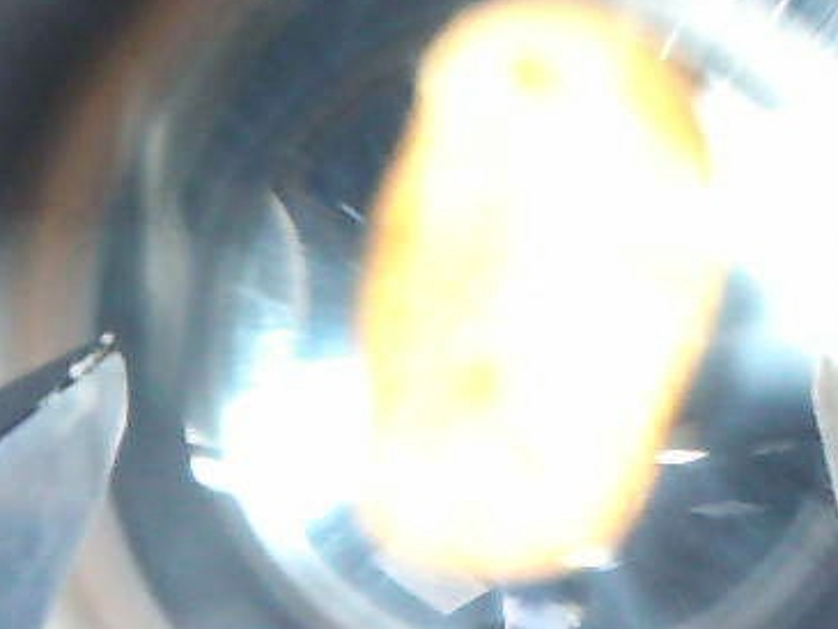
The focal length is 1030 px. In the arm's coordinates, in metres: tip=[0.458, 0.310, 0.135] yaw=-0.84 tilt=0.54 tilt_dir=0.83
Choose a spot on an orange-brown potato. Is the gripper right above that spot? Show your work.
Orange-brown potato: at (529, 311)
Going straight down, the gripper lands at: (495, 362)
Offset right in the image ≈ 0.005 m
Offset up in the image ≈ 0.007 m
Image right, in the arm's axes = (cos(yaw), sin(yaw)) = (cos(-0.84), sin(-0.84)) = (0.667, -0.745)
Image up, in the arm's axes = (-sin(yaw), cos(yaw)) = (0.745, 0.667)
Move = offset right × image right + offset up × image up = 0.005 × (0.667, -0.745) + 0.007 × (0.745, 0.667) = (0.009, 0.001) m
Goal = tip + move = (0.458, 0.310) + (0.009, 0.001) = (0.467, 0.311) m
Length of the move = √(0.009² + 0.001²) = 0.009 m
Lined up (within 0.02 m)? 0.009 < 0.02, so yes
